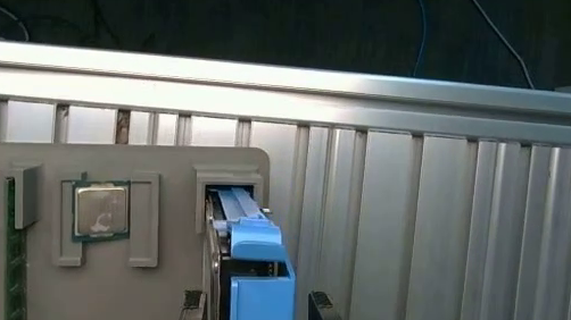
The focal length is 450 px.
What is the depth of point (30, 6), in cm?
107.5
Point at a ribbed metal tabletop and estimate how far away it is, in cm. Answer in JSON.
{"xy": [438, 234], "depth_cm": 30.4}
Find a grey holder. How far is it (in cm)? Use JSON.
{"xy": [166, 170], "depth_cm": 28.5}
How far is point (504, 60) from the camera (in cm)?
113.4
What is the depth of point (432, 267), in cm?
30.5
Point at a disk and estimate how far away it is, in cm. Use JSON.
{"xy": [253, 284], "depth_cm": 14.1}
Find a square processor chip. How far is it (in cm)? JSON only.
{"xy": [99, 211], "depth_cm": 27.6}
